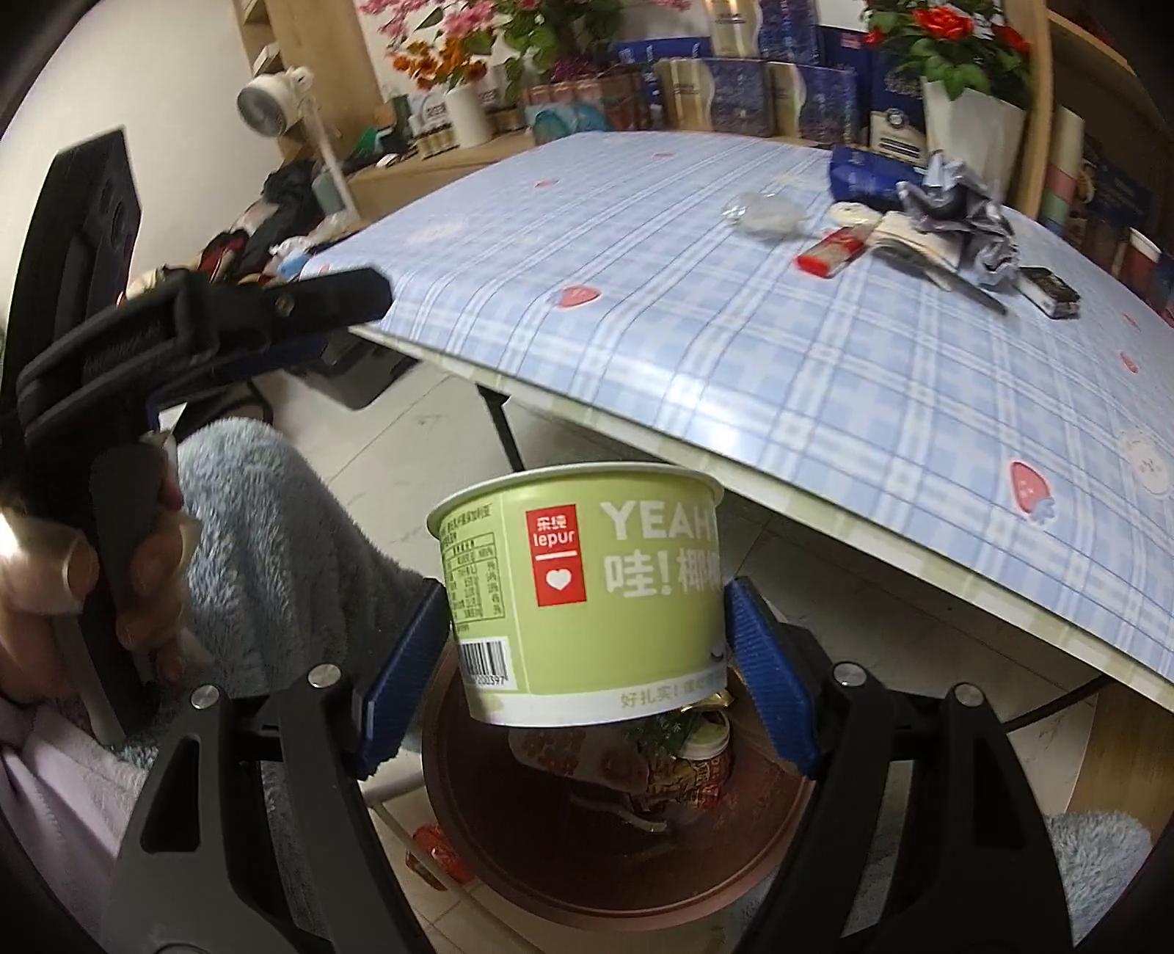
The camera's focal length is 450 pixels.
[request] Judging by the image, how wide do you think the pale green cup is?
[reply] 2.5 inches
